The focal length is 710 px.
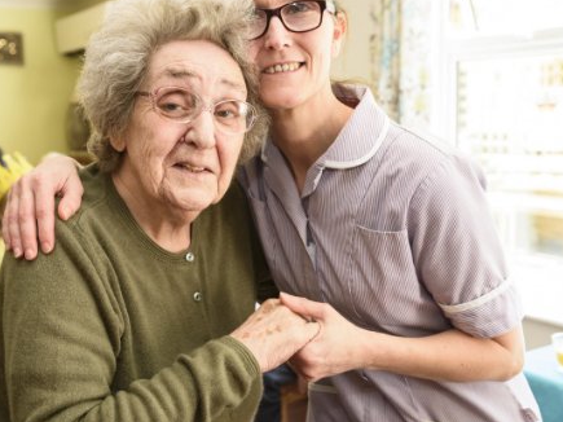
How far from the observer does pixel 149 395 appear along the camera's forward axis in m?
0.85

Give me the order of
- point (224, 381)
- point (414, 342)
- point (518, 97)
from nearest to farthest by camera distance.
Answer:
point (224, 381)
point (414, 342)
point (518, 97)

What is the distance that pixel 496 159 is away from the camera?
3.78 meters

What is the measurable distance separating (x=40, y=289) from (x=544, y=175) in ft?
10.4

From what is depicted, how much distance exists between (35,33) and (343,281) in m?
6.94

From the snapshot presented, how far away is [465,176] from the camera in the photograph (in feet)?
3.52

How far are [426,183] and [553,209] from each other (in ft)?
9.15

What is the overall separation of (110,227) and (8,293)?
17cm

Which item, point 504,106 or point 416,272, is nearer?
point 416,272

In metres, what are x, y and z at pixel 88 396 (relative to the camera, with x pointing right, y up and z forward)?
(-0.23, -0.22, 0.85)

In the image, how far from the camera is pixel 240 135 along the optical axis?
1090 mm

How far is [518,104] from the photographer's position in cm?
363

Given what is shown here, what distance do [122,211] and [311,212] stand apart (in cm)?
31

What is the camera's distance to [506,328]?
3.56 feet

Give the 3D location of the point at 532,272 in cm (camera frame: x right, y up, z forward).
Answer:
(126, -31, 365)

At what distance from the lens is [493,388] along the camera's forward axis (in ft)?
3.75

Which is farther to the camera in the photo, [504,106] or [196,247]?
[504,106]

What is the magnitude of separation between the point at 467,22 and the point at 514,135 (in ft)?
2.08

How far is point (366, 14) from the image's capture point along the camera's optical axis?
4.03 metres

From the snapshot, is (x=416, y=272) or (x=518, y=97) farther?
(x=518, y=97)

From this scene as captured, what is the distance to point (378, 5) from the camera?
348 cm

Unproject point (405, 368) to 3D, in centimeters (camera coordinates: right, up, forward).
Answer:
(18, -23, 107)

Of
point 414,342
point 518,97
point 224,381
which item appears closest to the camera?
point 224,381
